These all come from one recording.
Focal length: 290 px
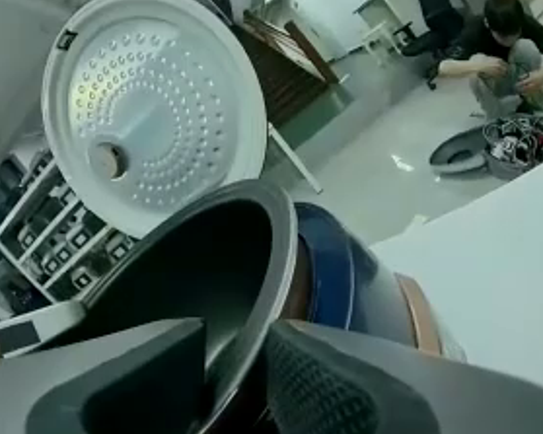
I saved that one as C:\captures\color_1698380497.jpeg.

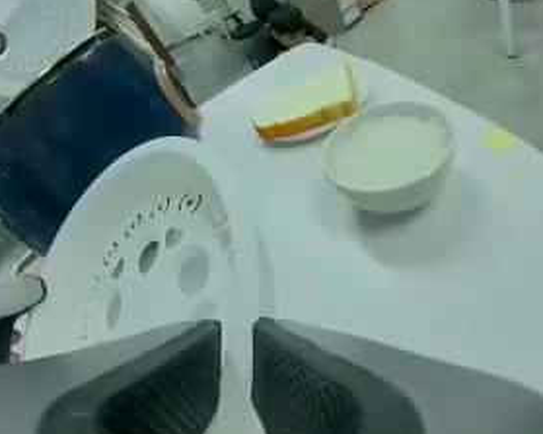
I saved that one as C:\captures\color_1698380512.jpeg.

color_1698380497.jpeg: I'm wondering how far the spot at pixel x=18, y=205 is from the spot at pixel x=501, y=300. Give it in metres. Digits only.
3.75
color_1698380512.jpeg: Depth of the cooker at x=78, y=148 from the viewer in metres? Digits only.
0.23
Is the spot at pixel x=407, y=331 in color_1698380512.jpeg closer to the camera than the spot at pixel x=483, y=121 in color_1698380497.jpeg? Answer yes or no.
Yes.
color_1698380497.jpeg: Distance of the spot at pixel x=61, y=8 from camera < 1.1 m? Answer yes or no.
No.
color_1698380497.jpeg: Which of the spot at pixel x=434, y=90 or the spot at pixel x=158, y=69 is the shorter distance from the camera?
spot at pixel x=158, y=69
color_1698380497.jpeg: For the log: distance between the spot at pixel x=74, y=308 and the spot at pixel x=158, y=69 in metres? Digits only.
0.23
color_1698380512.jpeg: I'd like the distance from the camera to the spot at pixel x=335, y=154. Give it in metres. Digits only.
0.23
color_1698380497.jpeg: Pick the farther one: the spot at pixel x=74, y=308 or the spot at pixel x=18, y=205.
spot at pixel x=18, y=205
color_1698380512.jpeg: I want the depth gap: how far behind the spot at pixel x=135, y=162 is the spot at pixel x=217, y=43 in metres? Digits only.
3.27
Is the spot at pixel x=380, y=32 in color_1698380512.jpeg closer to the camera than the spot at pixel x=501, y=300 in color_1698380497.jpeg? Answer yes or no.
No.
